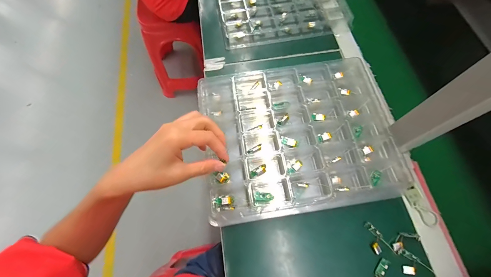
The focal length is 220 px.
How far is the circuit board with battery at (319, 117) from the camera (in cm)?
37.5
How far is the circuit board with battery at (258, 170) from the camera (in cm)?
34.2
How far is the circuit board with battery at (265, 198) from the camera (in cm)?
32.4
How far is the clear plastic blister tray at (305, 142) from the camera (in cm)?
37.2
